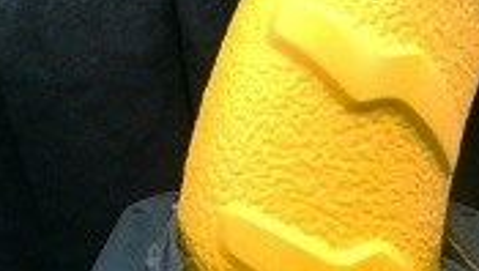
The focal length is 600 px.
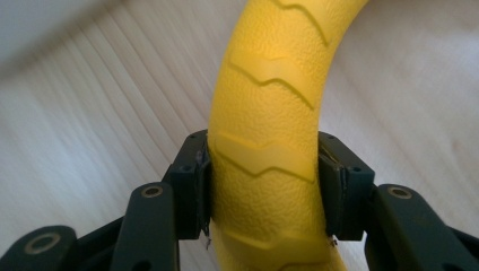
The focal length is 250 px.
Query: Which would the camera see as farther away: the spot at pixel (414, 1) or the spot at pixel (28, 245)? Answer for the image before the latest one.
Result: The spot at pixel (28, 245).
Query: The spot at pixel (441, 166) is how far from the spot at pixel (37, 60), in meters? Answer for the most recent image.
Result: 0.25 m.
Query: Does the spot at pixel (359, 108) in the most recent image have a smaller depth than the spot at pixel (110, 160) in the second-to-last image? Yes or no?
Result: Yes.
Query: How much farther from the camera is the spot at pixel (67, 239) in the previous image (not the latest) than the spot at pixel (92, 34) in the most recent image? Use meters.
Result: 1.13 m.
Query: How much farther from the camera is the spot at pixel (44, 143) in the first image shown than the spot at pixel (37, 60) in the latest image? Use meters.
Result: 1.06 m.
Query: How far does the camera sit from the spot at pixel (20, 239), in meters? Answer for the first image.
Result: 1.26 m.
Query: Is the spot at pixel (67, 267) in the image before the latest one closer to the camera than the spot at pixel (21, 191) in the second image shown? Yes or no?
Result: No.
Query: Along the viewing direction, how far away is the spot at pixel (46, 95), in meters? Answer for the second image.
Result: 0.15 m.
